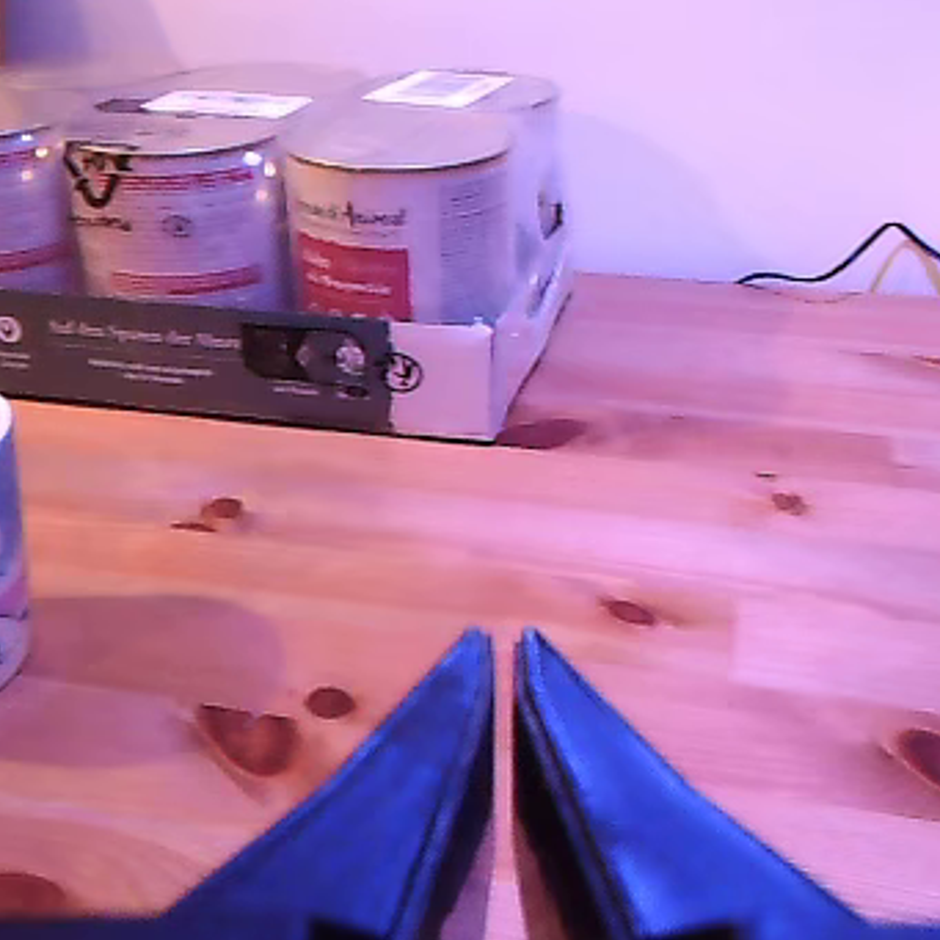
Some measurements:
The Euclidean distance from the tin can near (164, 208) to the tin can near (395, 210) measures 106 millimetres.
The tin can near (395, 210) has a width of 96 millimetres.
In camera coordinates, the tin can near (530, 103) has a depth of 613 millimetres.
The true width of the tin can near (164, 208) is 94 millimetres.
